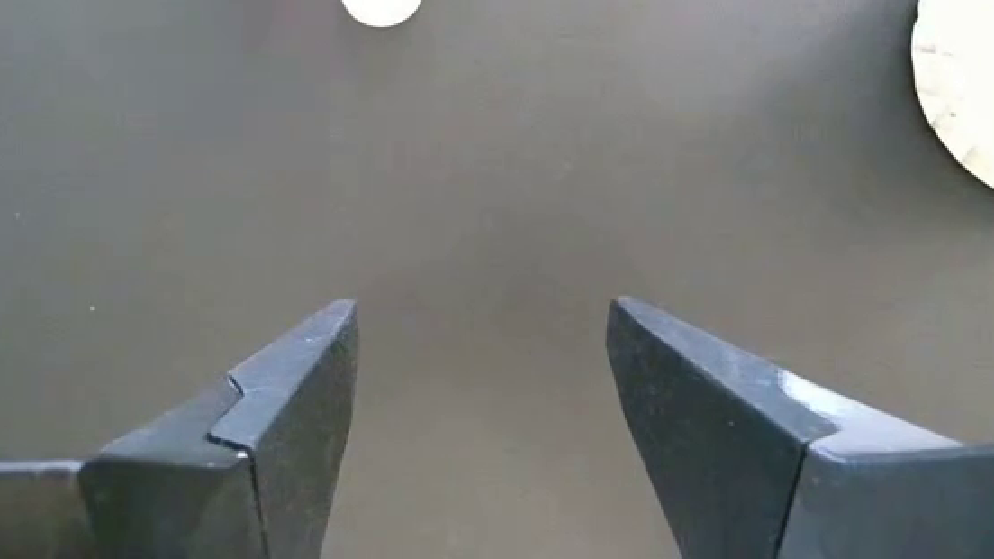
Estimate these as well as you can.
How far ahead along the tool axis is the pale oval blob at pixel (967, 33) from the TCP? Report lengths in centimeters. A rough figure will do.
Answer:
12 centimeters more.
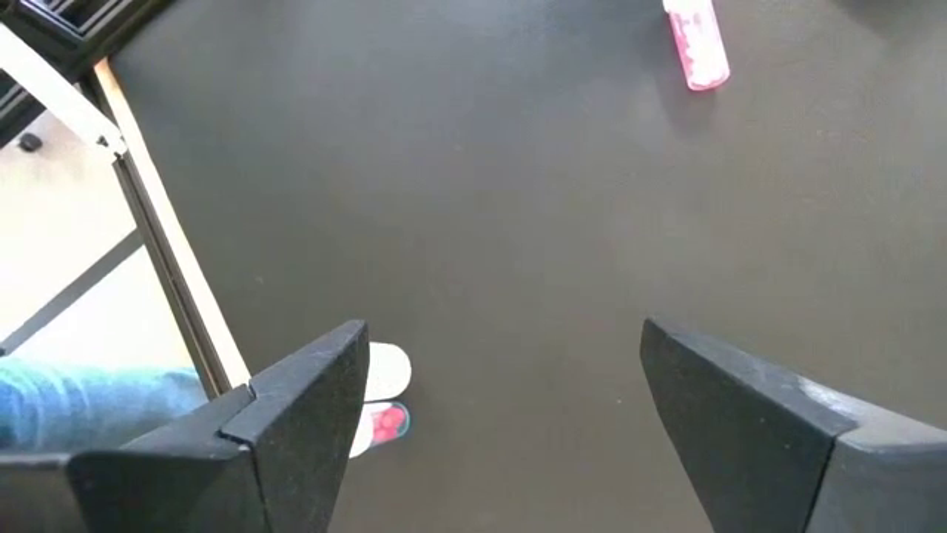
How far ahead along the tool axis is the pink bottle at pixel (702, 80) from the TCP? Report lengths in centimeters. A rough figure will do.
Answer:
20 centimeters more.
